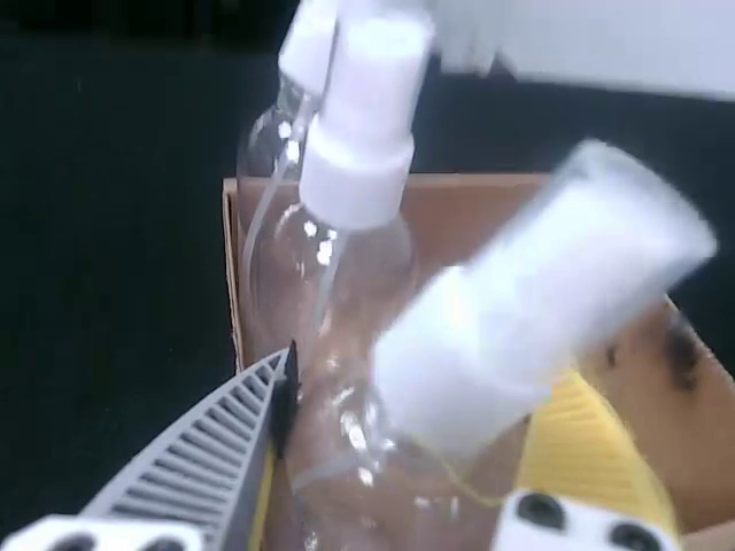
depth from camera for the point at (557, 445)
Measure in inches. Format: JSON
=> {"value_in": 3.7}
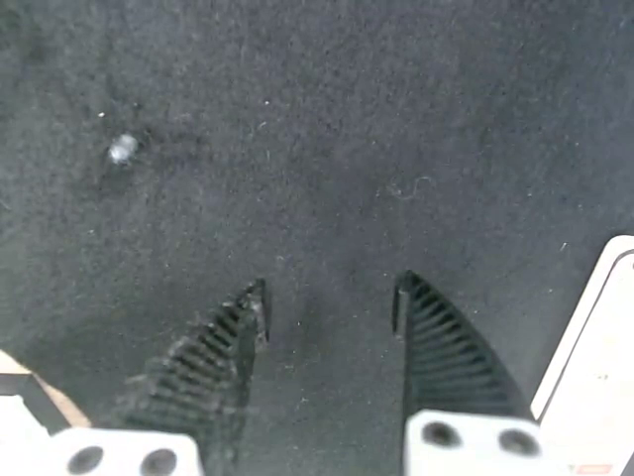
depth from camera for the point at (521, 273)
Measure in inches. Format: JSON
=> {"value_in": 7.4}
